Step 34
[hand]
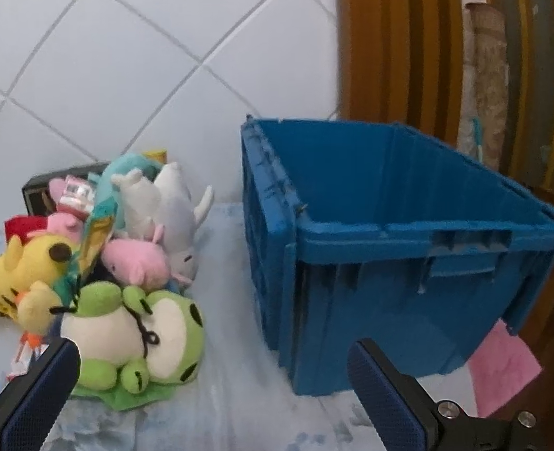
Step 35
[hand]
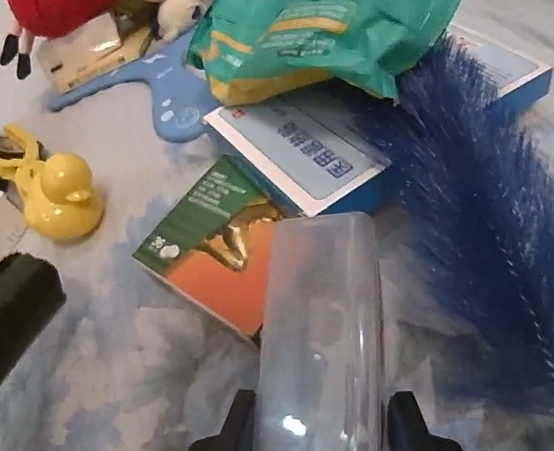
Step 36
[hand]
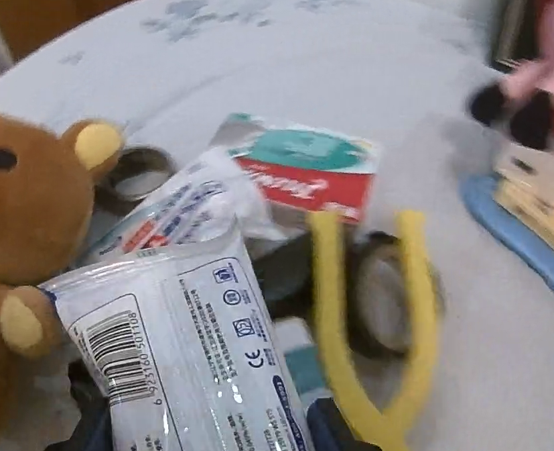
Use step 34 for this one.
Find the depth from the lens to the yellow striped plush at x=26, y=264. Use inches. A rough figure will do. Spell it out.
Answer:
seventeen inches
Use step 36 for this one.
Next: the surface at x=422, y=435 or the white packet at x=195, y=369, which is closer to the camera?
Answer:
the white packet at x=195, y=369
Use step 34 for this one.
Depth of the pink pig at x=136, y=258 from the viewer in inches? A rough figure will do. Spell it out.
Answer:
sixteen inches
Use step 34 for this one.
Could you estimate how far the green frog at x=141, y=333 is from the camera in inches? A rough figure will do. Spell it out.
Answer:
fifteen inches
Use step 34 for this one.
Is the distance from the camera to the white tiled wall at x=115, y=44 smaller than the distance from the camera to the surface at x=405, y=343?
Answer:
no
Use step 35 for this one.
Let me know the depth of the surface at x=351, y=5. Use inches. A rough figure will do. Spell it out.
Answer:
five inches
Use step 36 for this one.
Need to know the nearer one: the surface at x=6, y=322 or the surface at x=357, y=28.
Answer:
the surface at x=6, y=322
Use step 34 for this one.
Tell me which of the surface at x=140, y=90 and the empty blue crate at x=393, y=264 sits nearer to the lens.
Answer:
the empty blue crate at x=393, y=264
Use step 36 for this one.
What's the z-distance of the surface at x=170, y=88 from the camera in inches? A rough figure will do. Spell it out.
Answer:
thirteen inches
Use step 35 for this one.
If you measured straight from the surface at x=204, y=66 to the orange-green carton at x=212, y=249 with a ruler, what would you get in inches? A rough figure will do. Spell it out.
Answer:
four inches
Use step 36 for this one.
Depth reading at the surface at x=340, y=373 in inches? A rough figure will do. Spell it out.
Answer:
six inches
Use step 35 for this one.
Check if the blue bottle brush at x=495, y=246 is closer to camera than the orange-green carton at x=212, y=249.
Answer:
yes
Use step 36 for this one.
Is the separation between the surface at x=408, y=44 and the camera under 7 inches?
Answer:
no
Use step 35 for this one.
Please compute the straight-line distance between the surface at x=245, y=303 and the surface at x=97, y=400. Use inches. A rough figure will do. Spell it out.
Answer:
four inches
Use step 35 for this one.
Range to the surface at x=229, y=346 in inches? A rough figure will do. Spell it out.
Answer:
seven inches
